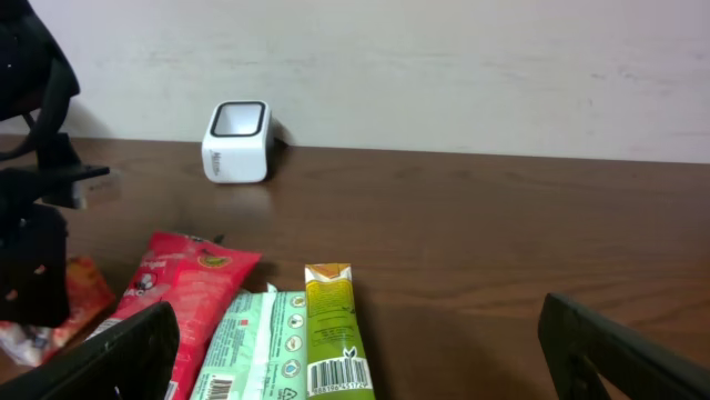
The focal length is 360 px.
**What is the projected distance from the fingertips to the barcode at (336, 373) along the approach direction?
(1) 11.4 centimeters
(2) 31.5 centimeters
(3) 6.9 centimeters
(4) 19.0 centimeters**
3

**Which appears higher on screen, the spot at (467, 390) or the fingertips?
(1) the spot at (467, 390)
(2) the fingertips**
2

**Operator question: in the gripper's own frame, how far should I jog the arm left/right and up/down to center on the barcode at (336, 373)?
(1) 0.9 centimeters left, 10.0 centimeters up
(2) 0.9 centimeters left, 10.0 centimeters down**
2

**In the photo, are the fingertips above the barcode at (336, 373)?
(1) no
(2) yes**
2

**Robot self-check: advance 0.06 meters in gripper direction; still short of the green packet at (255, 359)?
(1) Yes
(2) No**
1

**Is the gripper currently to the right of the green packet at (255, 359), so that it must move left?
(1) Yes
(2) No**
1

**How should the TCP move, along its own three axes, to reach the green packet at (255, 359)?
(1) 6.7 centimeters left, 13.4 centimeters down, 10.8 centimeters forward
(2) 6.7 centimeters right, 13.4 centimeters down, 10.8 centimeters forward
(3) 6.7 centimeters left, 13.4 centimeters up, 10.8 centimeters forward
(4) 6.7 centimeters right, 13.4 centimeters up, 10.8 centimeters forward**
1

